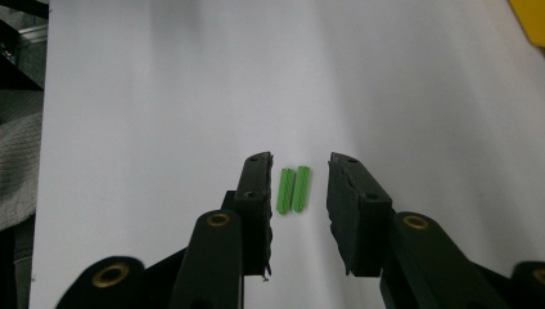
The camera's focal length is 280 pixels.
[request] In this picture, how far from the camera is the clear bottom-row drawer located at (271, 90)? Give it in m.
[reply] The camera can't see the clear bottom-row drawer from here.
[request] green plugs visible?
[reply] Yes.
